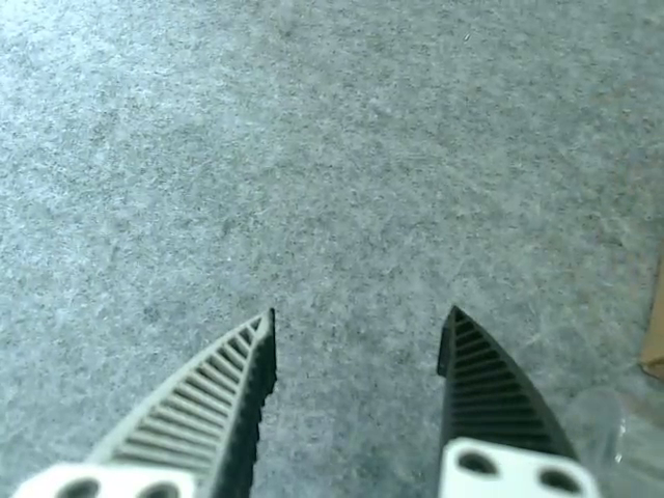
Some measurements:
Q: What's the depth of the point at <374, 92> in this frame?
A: approximately 19.9 cm
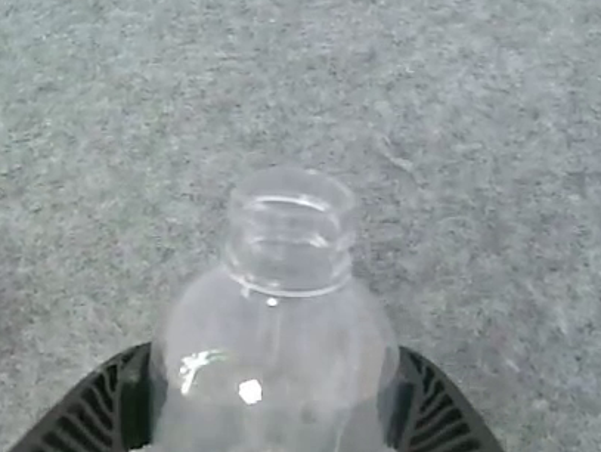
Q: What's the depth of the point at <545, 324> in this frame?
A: approximately 25.1 cm
